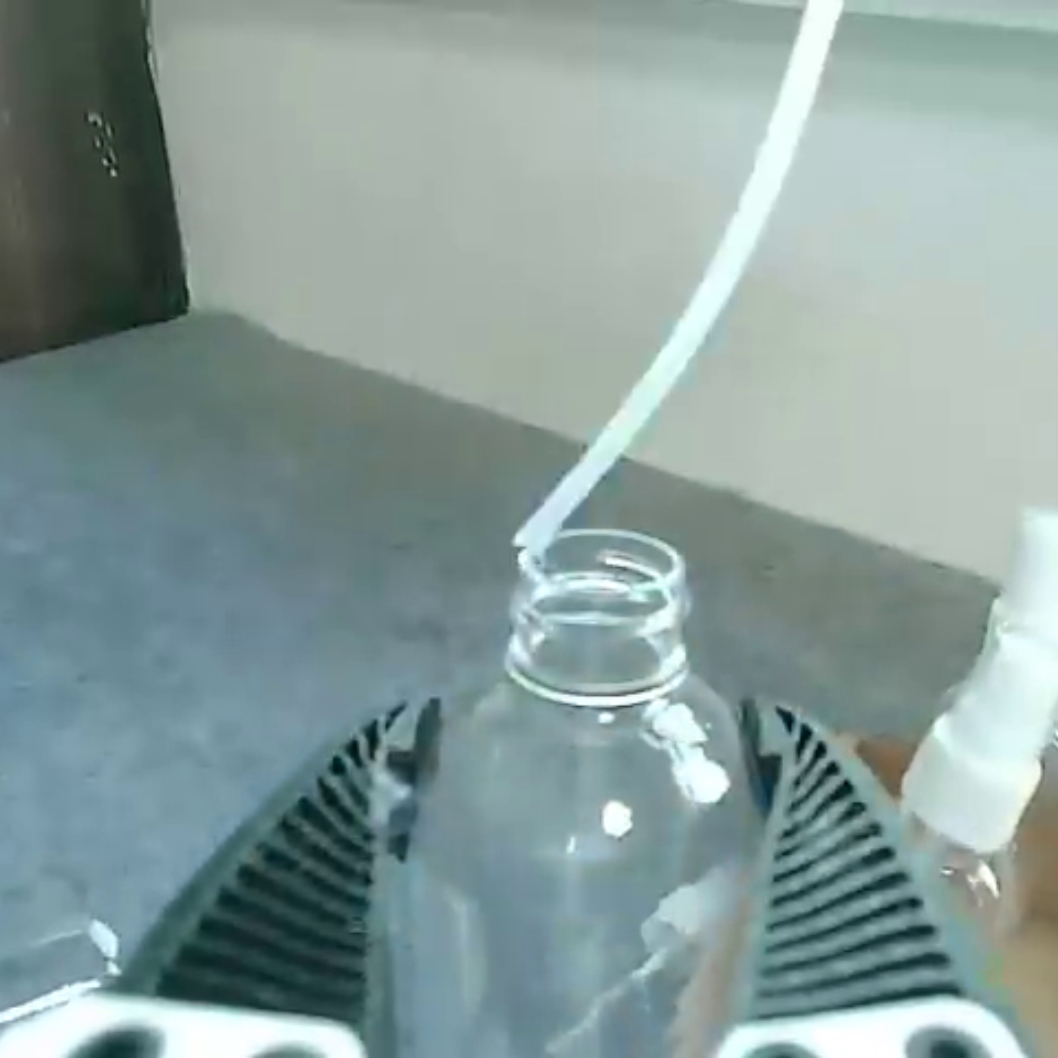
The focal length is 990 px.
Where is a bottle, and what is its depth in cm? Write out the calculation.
Position in the image: (585, 836)
Edges: (414, 792), (754, 799)
Span in the image = √((754 − 414)² + (799 − 792)²) = 340 px
Actual span ≈ 3.7 cm
Distance from the camera = focal length × actual span / span in the image = 990 × 3.7 / 340 = 10.8 cm
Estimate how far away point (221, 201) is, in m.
0.695
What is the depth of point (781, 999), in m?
0.081
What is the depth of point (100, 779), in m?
0.338
